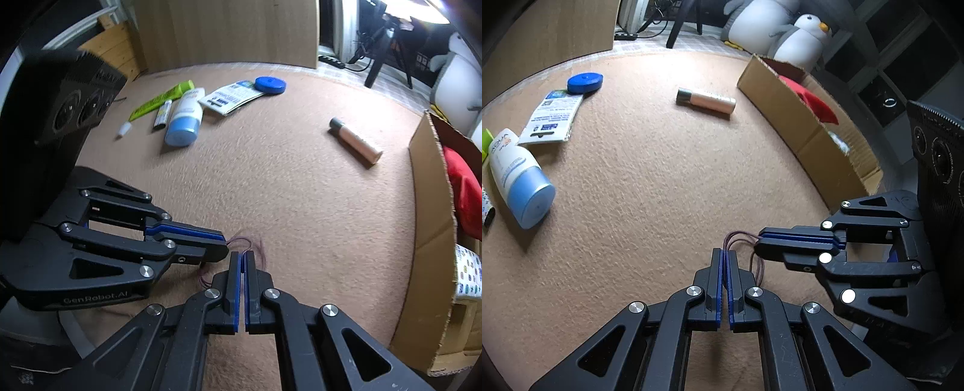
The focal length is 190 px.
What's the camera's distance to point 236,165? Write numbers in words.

Eighteen centimetres

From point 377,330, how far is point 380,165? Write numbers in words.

Sixteen centimetres

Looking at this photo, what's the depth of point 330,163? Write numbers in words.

Seventeen centimetres

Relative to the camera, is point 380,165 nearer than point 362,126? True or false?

True

